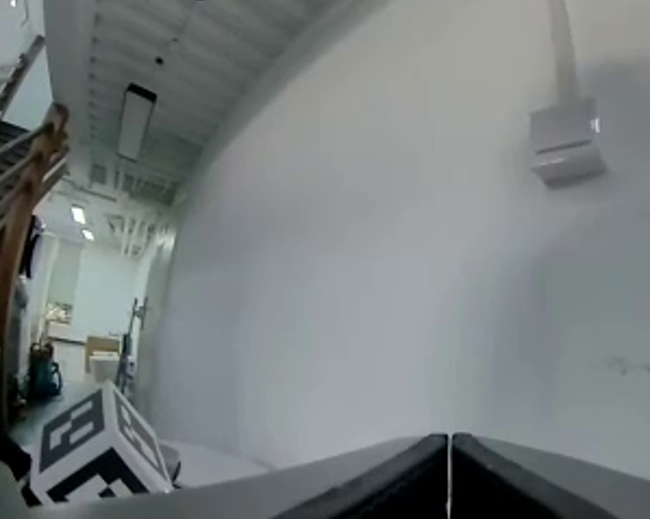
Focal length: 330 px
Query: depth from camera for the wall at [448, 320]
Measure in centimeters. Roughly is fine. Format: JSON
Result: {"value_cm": 43}
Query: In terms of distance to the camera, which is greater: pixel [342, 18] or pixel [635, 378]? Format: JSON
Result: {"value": "pixel [342, 18]"}
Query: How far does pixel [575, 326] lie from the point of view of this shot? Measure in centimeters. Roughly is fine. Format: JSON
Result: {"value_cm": 28}
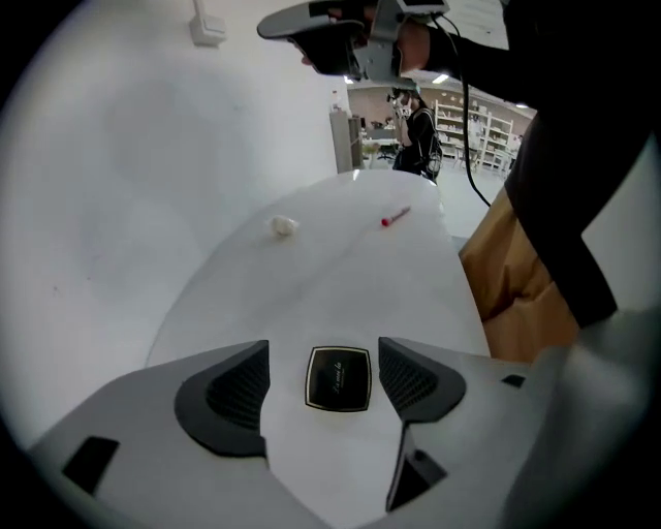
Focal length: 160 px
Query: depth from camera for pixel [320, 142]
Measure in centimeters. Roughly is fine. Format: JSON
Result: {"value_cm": 85}
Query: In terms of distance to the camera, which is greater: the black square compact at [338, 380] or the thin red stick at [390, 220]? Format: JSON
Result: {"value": "thin red stick"}
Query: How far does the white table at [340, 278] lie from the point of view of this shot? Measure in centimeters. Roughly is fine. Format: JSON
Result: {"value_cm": 25}
